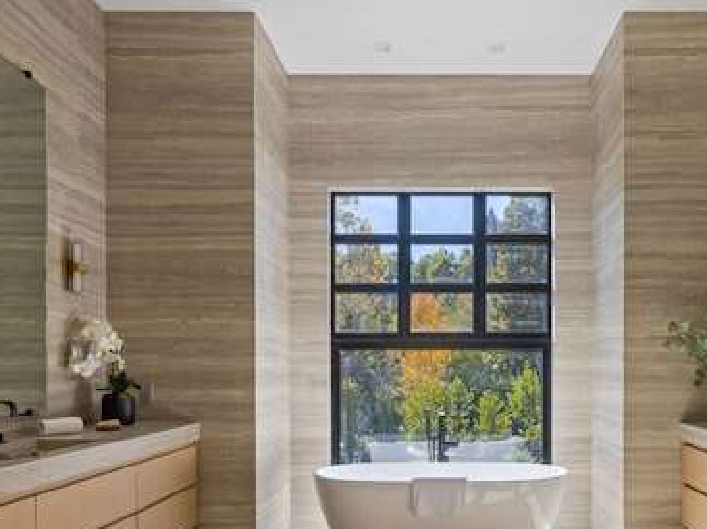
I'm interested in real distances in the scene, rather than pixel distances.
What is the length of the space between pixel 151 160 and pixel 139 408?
139 cm

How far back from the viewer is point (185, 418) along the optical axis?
455cm

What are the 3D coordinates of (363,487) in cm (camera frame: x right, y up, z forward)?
(5, -117, 416)

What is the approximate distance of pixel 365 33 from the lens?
491 centimetres

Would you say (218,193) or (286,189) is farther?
(286,189)

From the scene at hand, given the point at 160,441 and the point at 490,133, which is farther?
the point at 490,133

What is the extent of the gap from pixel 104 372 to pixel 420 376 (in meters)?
2.10

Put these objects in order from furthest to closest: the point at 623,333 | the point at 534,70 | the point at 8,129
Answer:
the point at 534,70
the point at 623,333
the point at 8,129

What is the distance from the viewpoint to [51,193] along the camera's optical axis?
408cm

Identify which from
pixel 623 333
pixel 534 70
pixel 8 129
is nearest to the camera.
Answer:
pixel 8 129

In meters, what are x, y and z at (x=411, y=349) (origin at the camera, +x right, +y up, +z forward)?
(0.41, -0.59, 5.60)

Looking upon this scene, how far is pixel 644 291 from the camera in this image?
14.5ft

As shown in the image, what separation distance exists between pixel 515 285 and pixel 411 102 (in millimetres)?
1447

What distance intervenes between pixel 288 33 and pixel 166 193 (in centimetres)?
121

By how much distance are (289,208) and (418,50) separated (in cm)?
137

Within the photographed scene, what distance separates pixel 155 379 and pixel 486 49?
2812mm

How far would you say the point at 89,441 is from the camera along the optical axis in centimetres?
346

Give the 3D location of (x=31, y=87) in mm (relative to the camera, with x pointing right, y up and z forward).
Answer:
(-1468, 808, 3948)

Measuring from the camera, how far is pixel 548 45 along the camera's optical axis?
4974 millimetres

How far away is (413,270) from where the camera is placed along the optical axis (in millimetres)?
5659

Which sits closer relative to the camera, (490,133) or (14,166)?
(14,166)

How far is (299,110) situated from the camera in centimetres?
567

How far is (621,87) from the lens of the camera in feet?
15.0
